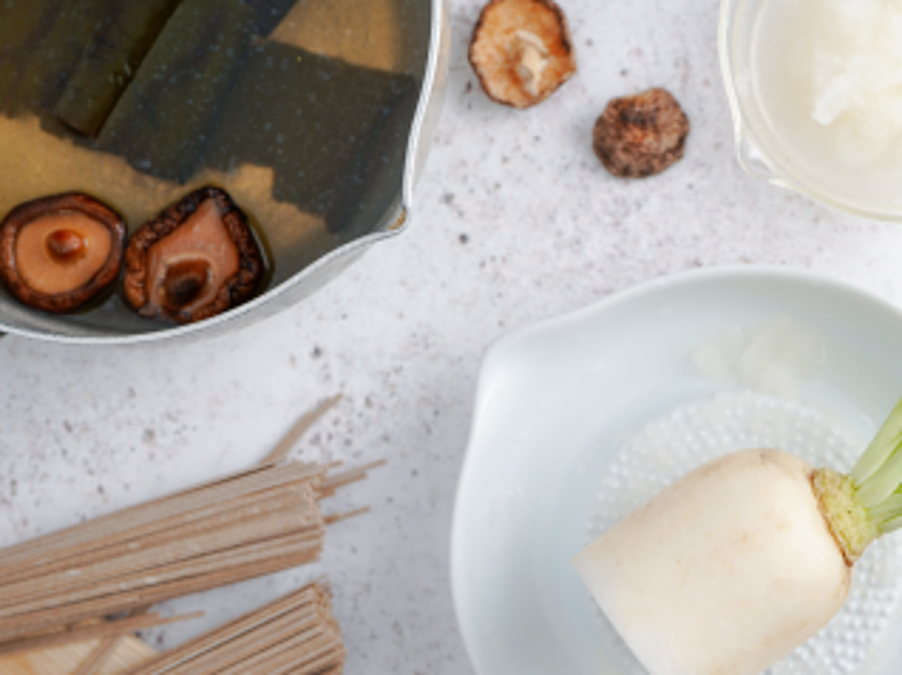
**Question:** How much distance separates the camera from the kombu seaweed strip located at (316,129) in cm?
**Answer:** About 48.2 centimeters

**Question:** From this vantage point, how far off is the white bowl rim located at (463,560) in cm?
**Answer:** About 49.8 centimeters

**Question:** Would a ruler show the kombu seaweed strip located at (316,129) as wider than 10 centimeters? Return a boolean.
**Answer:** False

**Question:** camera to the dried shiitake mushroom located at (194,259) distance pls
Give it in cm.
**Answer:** About 47.6 centimeters

